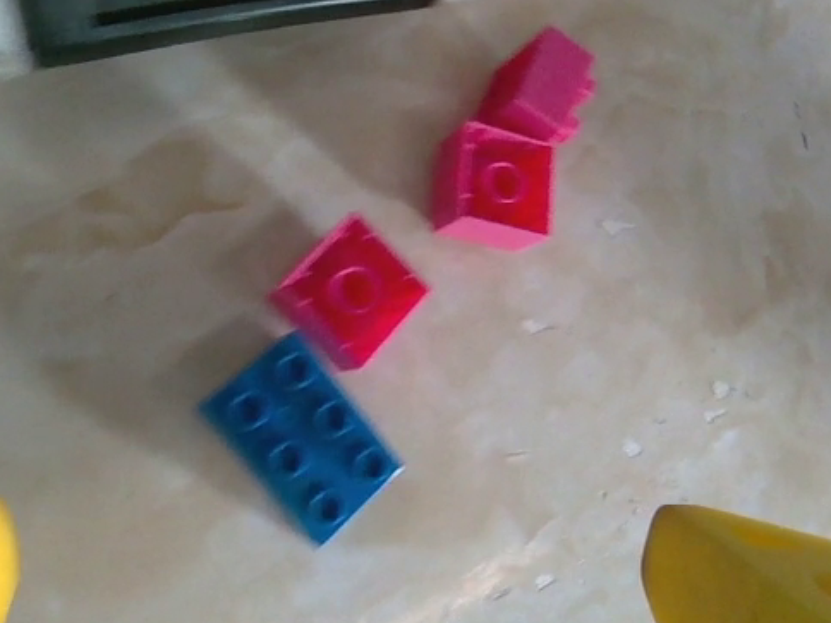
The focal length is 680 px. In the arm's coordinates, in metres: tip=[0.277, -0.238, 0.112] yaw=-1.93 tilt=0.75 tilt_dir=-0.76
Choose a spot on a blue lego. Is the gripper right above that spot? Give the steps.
Blue lego: pixel (299, 436)
Where the gripper would land: (207, 489)
Offset right in the picture ≈ 0.019 m
Offset up in the picture ≈ 0.014 m
Picture right, in the arm's axes = (cos(yaw), sin(yaw)) = (cos(-1.93), sin(-1.93)) = (-0.352, -0.936)
Picture up, in the arm's axes = (-sin(yaw), cos(yaw)) = (0.936, -0.352)
Move = offset right × picture right + offset up × picture up = 0.019 × (-0.352, -0.936) + 0.014 × (0.936, -0.352) = (0.006, -0.023) m
New position = tip + move = (0.277, -0.238) + (0.006, -0.023) = (0.283, -0.261) m
Distance to move = √(0.006² + (-0.023)²) = 0.024 m
Lined up (within 0.02 m)? 0.024 ≥ 0.02, so no
